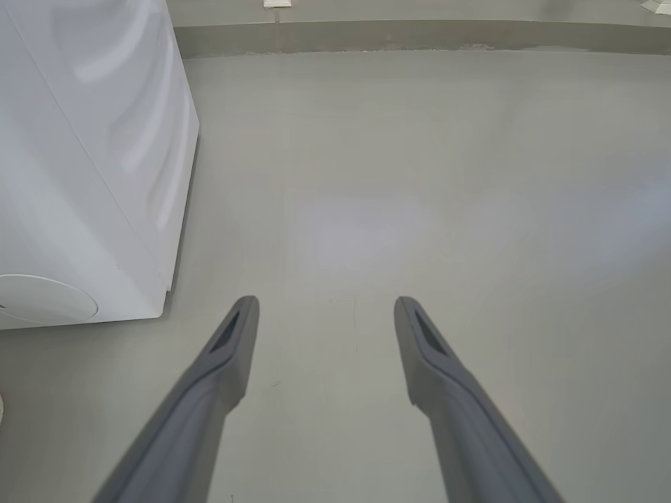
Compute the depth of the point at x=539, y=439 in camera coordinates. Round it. 14 in.
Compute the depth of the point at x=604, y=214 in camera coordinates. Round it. 22 in.
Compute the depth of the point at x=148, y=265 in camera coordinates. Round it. 14 in.
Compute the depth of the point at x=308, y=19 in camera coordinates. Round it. 31 in.
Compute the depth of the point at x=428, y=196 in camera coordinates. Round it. 22 in.
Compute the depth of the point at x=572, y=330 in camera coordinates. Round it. 17 in.
